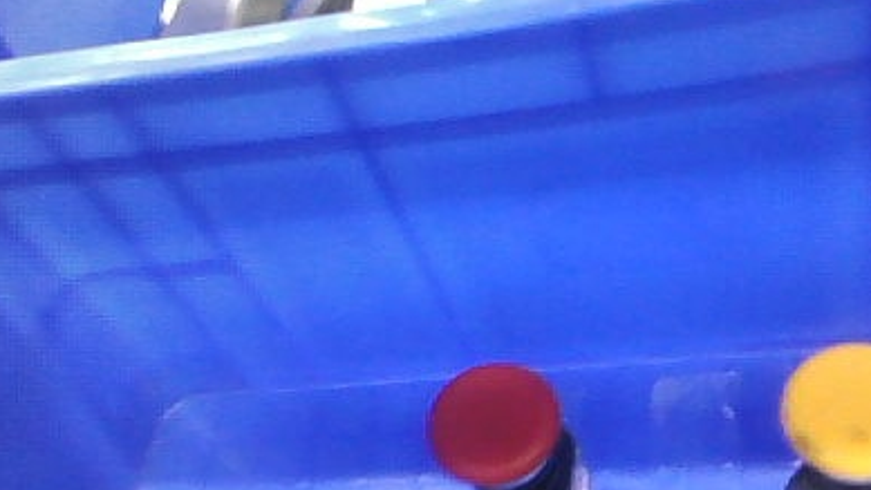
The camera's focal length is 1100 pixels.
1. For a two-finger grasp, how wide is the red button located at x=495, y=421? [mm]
It measures about 37 millimetres.
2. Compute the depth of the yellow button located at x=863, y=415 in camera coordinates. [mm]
About 282 millimetres.
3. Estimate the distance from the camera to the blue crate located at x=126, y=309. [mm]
The blue crate located at x=126, y=309 sits about 393 millimetres away.
